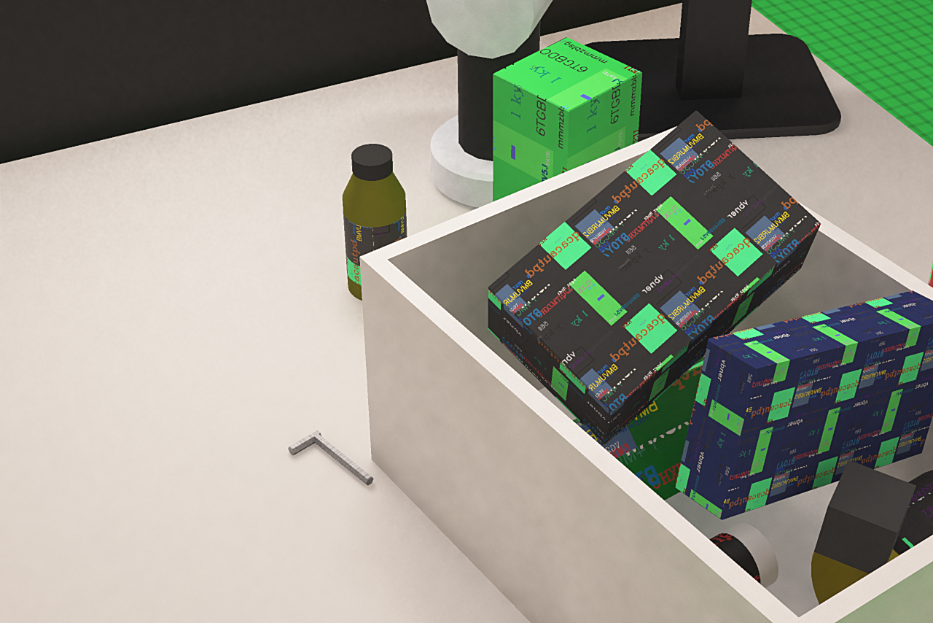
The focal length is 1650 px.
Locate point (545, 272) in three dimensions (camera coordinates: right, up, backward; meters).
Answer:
(0.046, 0.023, -0.950)

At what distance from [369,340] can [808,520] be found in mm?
307

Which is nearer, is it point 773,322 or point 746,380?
point 746,380

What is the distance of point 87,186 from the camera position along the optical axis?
1.384m

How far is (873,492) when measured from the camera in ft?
2.964

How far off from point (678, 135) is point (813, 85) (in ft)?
1.788

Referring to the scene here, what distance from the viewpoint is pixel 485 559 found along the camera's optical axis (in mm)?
1023

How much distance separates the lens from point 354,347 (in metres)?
1.212

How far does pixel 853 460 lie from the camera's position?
948 mm

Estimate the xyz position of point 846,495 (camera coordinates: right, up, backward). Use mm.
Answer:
(208, -101, -900)

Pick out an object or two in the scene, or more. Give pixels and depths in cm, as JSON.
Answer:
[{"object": "bottle", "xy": [371, 209], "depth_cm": 120.3}, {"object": "hex key", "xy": [332, 452], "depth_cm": 111.5}]

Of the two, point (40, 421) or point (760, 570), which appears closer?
point (760, 570)

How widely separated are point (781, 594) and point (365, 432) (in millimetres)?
305

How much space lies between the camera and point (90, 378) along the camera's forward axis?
118.7 centimetres

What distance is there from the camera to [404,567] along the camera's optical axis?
1039 mm

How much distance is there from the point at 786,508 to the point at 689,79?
1.660 feet

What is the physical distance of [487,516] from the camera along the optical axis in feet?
3.274

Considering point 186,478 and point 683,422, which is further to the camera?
point 186,478
